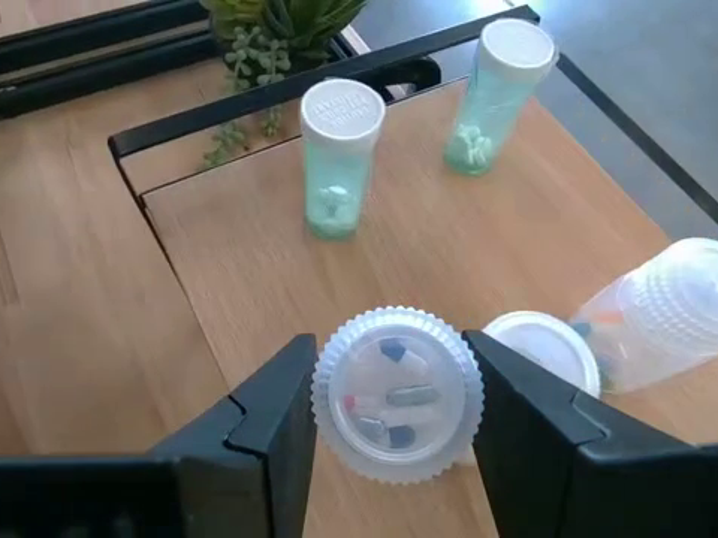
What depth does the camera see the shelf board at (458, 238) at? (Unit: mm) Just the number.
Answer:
207
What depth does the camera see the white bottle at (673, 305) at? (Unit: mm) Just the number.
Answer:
136
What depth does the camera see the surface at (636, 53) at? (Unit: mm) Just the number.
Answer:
1855
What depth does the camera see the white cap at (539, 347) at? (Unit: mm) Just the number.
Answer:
145
